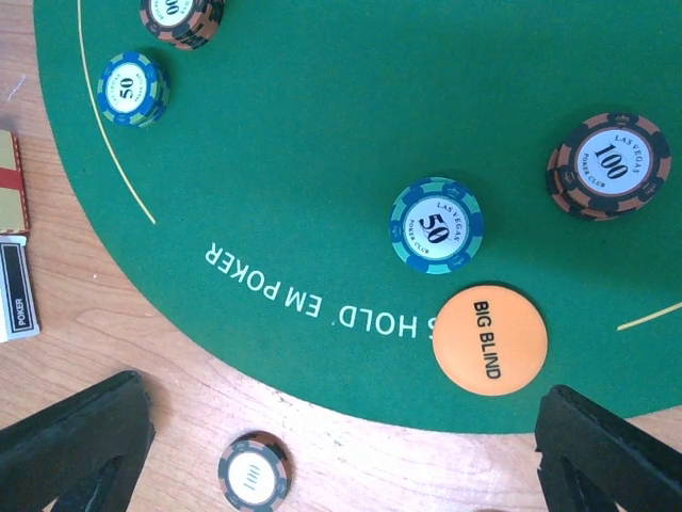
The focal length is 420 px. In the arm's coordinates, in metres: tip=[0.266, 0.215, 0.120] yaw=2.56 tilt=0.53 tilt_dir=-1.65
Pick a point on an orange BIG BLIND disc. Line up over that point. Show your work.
Orange BIG BLIND disc: at (488, 330)
Spot straight below the gripper: (409, 330)
Offset right in the picture ~ 0.036 m
Offset up in the picture ~ 0.002 m
Picture right, in the arm's axes = (cos(yaw), sin(yaw)) = (cos(2.56), sin(2.56)) = (-0.836, 0.549)
Picture up, in the arm's axes = (-sin(yaw), cos(yaw)) = (-0.549, -0.836)
Move = offset right * picture right + offset up * picture up = 0.036 * (-0.836, 0.549) + 0.002 * (-0.549, -0.836) = (-0.031, 0.018) m
Goal = tip + move = (0.266, 0.215) + (-0.031, 0.018) = (0.235, 0.233) m
Length of the move = sqrt((-0.031)**2 + 0.018**2) = 0.036 m
Lined up before moving (within 0.02 m)? 0.036 >= 0.02, so no
